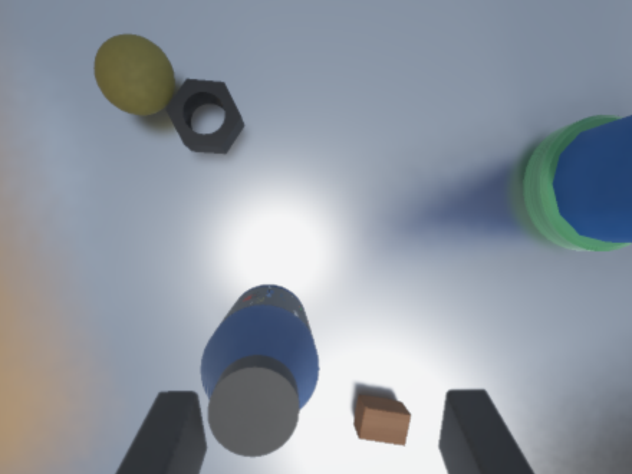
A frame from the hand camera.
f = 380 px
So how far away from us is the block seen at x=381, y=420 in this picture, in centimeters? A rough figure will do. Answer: 24 cm
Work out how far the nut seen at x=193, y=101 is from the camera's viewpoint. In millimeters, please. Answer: 236 mm
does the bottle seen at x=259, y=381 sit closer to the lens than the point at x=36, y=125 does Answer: yes
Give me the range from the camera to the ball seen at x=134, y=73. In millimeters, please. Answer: 205 mm
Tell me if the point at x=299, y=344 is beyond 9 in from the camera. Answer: no
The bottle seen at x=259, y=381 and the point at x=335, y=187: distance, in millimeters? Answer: 160 mm
